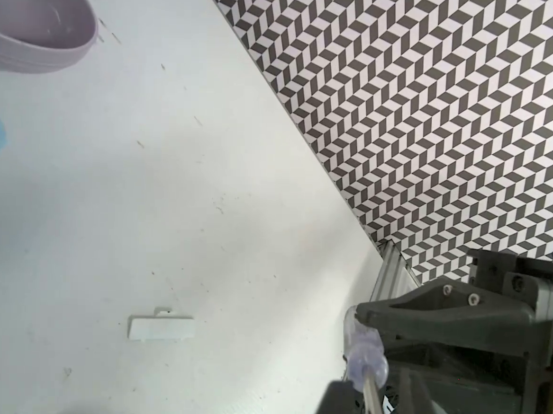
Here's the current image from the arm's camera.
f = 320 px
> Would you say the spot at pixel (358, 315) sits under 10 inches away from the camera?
Yep
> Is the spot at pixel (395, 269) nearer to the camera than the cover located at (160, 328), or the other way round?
cover located at (160, 328)
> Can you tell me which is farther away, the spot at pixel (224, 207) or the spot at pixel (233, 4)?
spot at pixel (233, 4)
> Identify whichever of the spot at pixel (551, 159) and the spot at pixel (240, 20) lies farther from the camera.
spot at pixel (240, 20)
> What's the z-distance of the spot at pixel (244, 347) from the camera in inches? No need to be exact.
15
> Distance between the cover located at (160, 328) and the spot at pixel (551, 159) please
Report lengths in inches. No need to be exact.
26
